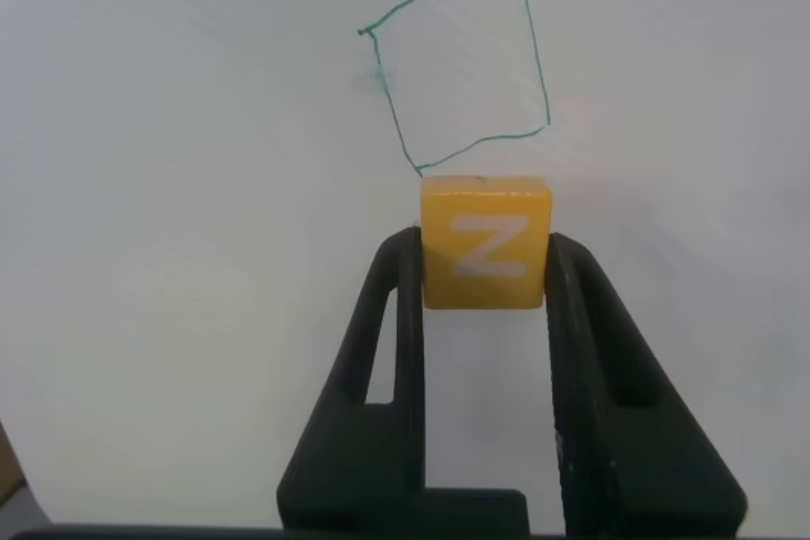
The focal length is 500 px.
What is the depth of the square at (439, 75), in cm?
15.2
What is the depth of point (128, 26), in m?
0.142
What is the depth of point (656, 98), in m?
0.156
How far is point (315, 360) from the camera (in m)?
0.185
